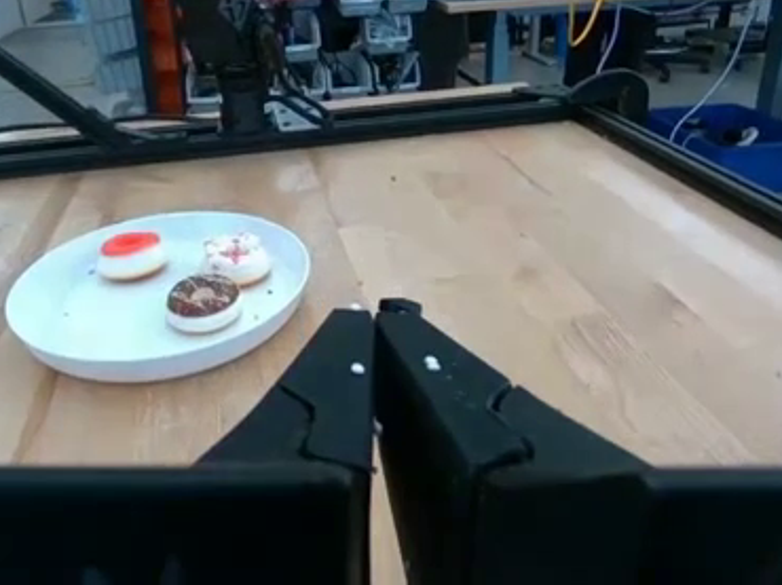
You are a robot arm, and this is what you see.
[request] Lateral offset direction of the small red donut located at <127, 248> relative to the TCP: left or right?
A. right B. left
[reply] B
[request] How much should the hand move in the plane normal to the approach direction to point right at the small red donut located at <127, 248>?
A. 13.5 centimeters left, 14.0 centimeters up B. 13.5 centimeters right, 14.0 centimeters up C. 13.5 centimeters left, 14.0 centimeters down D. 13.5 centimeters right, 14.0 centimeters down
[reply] C
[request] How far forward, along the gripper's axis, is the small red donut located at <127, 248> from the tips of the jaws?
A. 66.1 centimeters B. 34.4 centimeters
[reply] B
